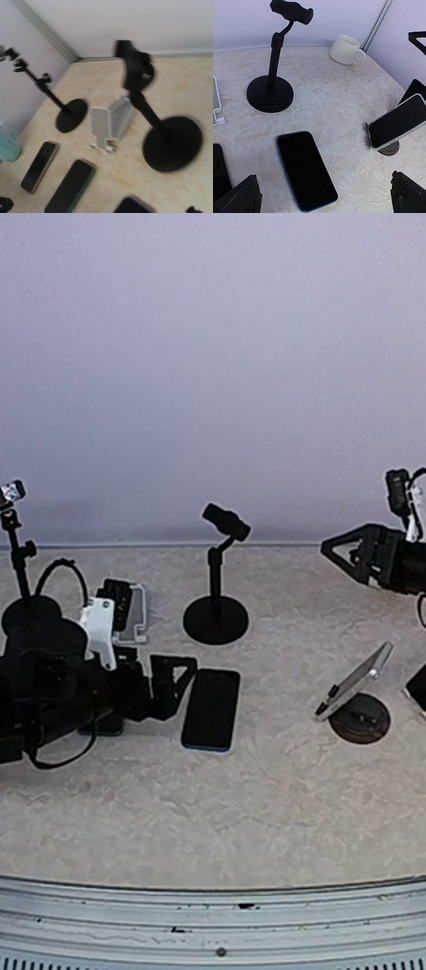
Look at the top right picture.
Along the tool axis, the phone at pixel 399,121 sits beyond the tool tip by 20 cm.
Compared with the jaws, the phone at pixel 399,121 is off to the right.
